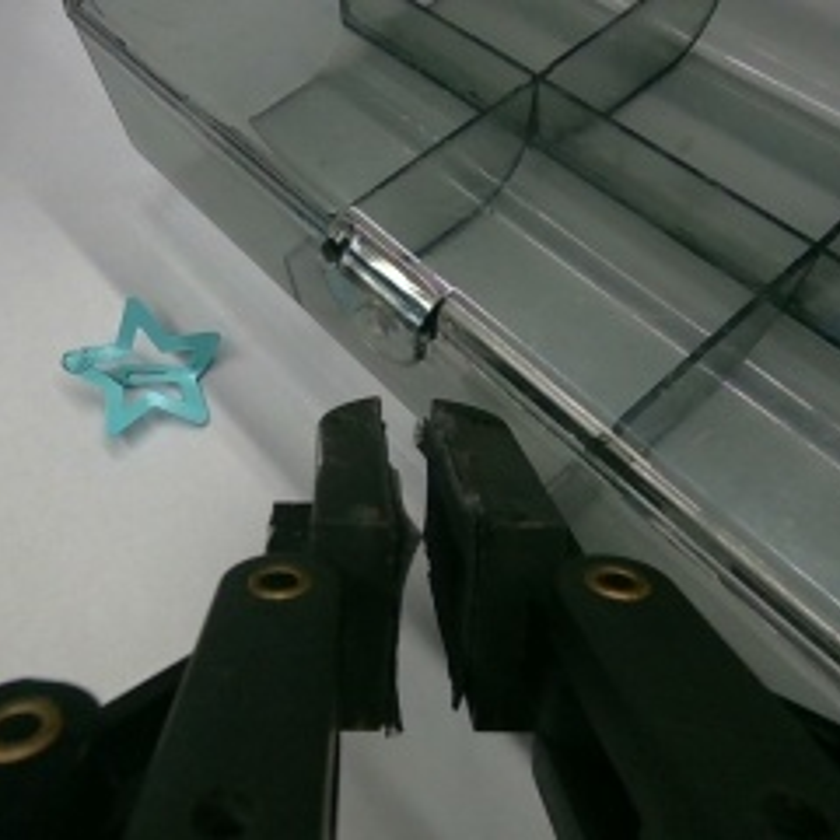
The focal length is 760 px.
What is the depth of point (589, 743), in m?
0.061
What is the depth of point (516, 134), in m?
0.152
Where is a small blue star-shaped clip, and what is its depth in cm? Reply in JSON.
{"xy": [110, 365], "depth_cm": 15.1}
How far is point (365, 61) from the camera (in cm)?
18.9
